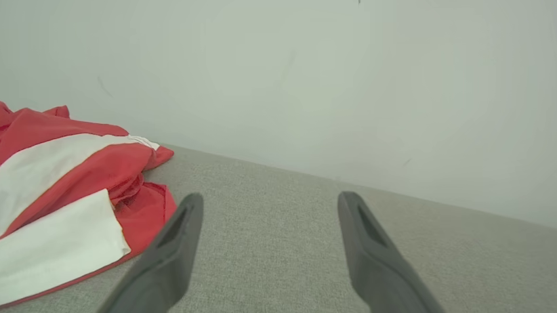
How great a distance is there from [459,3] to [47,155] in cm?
61.0

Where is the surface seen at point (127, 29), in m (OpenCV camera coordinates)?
(-0.254, -0.214, 0.564)

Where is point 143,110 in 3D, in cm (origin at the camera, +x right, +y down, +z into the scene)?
(-25.1, -8.5, 61.3)

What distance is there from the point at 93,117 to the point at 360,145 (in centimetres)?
51.0

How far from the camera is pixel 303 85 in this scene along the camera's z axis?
0.60m

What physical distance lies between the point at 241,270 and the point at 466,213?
0.38 meters

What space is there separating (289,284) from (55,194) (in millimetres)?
198

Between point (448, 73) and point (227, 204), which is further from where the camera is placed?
point (448, 73)

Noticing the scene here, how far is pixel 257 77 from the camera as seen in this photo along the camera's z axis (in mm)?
592

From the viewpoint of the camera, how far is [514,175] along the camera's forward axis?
0.66 m

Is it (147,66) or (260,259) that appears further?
(147,66)

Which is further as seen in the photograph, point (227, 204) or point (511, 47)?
point (511, 47)

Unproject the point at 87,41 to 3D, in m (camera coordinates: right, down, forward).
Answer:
(-0.328, -0.198, 0.570)

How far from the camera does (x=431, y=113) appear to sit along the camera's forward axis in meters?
0.61

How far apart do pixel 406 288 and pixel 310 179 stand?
0.40m

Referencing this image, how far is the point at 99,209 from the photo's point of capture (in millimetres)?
254

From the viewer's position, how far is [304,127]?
0.62m

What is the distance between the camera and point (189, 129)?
625mm

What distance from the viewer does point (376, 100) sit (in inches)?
23.86

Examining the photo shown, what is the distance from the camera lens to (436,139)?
63.2cm

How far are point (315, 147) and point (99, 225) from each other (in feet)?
1.48

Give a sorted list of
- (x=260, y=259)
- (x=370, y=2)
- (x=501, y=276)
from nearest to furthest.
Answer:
(x=260, y=259), (x=501, y=276), (x=370, y=2)

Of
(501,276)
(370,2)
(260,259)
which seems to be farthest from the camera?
(370,2)
